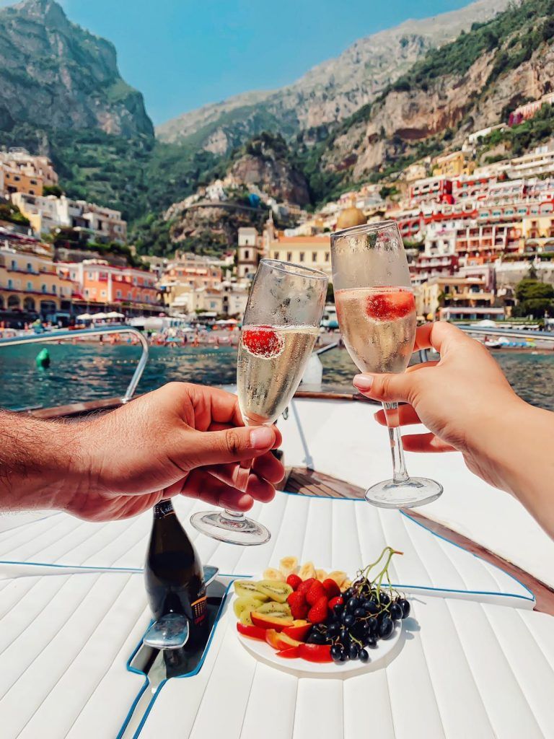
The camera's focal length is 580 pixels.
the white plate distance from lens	0.769 m
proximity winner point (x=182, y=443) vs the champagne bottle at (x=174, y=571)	point (x=182, y=443)
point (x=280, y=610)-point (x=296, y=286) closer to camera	point (x=296, y=286)
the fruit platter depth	0.827 m
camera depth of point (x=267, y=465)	0.875 m
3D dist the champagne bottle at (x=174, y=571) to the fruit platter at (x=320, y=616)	0.223 m
